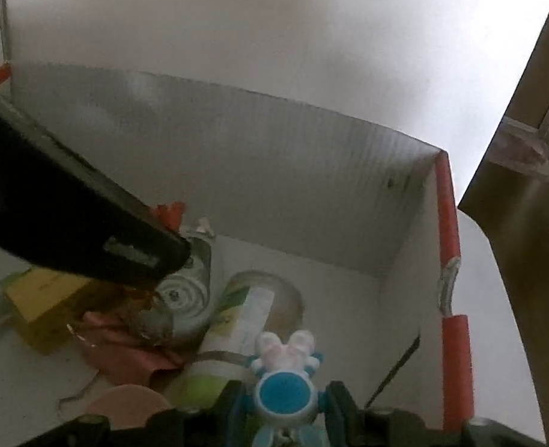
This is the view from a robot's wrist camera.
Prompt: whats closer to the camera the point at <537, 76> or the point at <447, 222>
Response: The point at <447, 222>

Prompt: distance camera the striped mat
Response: Striped mat not visible

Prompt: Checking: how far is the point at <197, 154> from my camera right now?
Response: About 27.0 centimeters

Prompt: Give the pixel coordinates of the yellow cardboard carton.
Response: <47, 304>

